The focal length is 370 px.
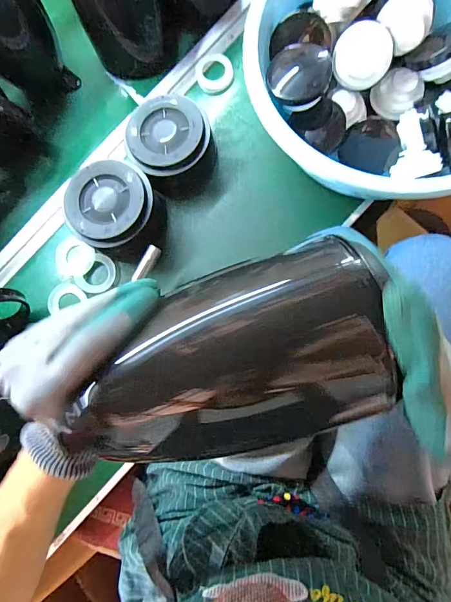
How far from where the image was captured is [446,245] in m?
0.405

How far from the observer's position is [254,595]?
0.942 ft

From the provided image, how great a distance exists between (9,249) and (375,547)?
0.648m

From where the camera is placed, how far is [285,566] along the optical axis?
332 millimetres

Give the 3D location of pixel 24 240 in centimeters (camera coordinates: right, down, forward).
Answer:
(-32.7, -9.8, 60.3)

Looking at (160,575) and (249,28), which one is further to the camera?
(249,28)

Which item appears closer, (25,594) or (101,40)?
(25,594)

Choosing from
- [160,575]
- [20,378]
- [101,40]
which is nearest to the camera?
[20,378]

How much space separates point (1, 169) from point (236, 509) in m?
0.592

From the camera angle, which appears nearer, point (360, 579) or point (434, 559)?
point (360, 579)

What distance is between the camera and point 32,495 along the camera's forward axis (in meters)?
0.267

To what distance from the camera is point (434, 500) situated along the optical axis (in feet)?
1.316

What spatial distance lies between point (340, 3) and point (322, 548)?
24.83 inches

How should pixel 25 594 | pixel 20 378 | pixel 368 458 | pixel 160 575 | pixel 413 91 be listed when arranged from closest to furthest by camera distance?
pixel 20 378, pixel 25 594, pixel 160 575, pixel 368 458, pixel 413 91

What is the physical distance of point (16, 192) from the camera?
61.3cm

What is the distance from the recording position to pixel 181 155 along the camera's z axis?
51.2 cm

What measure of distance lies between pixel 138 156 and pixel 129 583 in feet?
1.788

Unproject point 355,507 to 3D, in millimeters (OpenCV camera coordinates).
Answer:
(151, 239, 429)

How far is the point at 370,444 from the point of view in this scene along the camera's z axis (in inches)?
16.83

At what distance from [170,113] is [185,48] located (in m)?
0.161

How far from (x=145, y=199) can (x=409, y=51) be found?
1.279 feet

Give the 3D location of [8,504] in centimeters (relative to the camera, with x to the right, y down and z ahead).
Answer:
(-16.1, 15.1, 27.6)

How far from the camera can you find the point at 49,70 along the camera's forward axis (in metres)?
0.577
